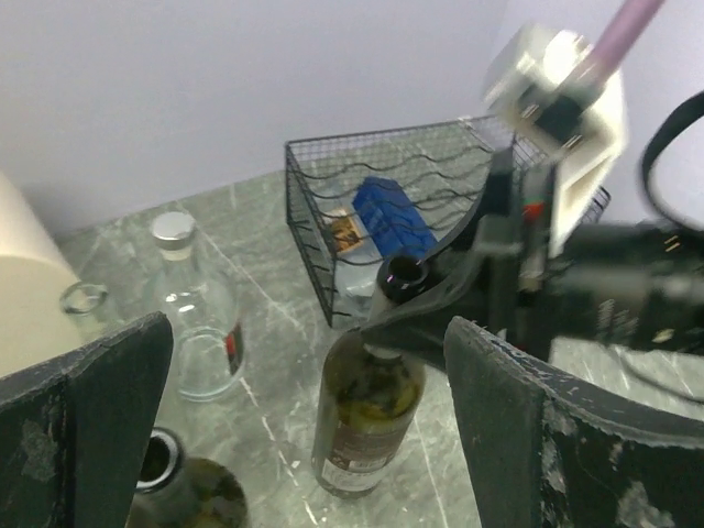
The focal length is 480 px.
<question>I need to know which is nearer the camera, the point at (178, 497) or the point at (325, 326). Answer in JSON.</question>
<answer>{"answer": "point at (178, 497)"}</answer>
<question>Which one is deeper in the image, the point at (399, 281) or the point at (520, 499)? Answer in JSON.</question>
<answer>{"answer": "point at (399, 281)"}</answer>
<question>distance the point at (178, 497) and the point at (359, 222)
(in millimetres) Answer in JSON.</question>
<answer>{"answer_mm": 450}</answer>
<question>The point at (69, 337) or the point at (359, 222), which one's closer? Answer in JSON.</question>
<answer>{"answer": "point at (69, 337)"}</answer>
